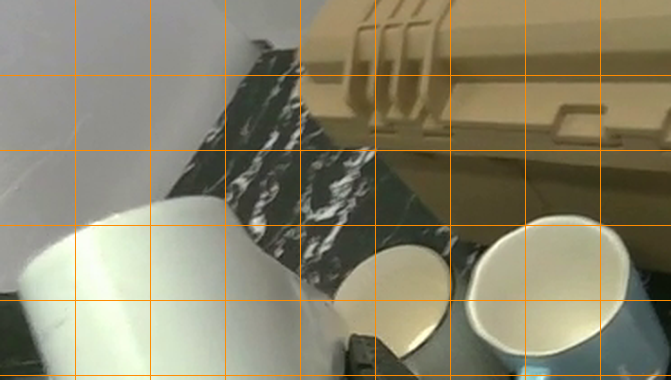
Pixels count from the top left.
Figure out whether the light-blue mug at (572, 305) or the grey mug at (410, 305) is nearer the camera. light-blue mug
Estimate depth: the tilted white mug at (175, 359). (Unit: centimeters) 9.9
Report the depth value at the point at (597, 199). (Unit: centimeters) 43.9
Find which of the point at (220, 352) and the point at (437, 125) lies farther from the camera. point at (437, 125)
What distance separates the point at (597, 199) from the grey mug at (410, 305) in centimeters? 11.9
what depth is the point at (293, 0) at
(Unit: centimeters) 90.0
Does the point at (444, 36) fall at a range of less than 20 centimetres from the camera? nope
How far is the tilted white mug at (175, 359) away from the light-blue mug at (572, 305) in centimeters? 31.6
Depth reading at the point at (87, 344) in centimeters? 10.0
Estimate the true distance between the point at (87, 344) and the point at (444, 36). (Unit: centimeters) 32.0
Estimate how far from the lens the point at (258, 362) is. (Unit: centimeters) 10.4
